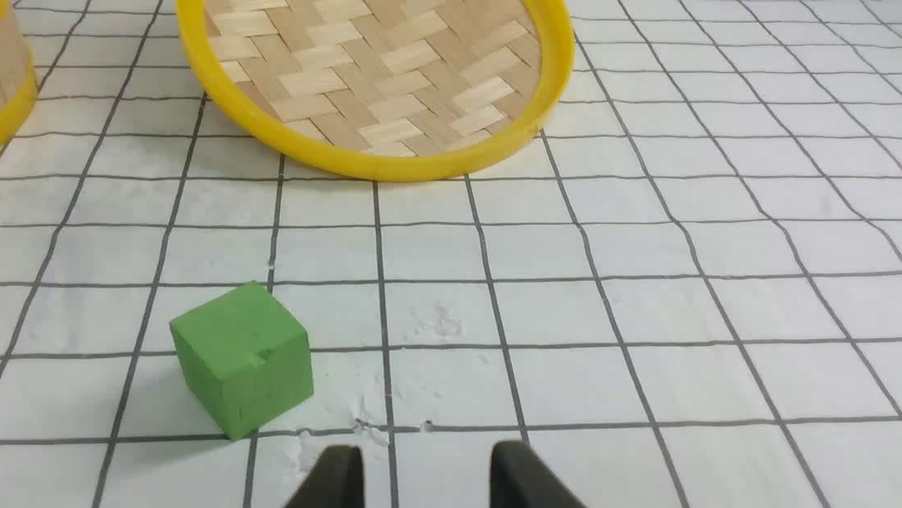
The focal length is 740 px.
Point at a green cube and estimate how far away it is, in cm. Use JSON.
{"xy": [240, 339], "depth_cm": 24.3}
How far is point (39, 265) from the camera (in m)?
0.319
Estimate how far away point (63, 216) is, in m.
0.345
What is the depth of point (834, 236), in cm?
35.1
